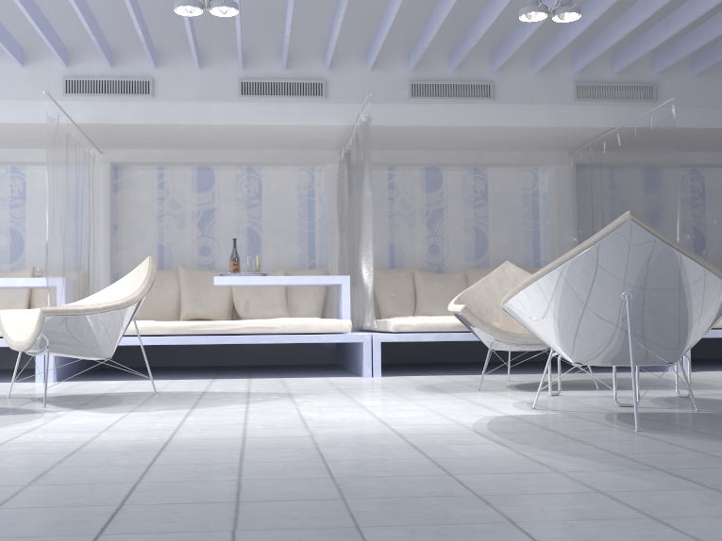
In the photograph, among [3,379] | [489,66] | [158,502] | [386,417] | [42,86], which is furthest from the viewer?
[489,66]

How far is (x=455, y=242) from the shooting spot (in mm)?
8172

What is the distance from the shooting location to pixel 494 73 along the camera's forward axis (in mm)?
7068

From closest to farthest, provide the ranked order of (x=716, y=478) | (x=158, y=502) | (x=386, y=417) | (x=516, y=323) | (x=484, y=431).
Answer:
(x=158, y=502) → (x=716, y=478) → (x=484, y=431) → (x=386, y=417) → (x=516, y=323)

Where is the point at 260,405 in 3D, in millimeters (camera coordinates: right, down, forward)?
(-463, 627, 3848)

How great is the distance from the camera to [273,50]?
6.85m

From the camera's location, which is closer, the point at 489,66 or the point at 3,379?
the point at 3,379

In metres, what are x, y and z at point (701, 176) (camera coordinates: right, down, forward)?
(3.39, -0.93, 8.52)

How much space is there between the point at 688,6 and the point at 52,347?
15.8 ft

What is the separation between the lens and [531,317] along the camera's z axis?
3.27m

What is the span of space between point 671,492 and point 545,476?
303 mm

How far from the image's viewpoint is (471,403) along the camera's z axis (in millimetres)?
3874

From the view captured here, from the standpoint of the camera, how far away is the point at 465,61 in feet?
23.1

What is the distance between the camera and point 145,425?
3.12 metres

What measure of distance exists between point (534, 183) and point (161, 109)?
3703 millimetres

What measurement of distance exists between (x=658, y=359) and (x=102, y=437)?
6.66 feet

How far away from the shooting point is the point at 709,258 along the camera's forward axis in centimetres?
848

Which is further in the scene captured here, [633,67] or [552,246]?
[552,246]

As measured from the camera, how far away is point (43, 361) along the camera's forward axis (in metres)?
5.48

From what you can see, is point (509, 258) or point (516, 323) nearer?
point (516, 323)

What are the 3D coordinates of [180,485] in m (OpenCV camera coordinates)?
(-0.42, 0.51, 1.95)

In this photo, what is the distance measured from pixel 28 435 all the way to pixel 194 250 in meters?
5.09

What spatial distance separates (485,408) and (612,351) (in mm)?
697
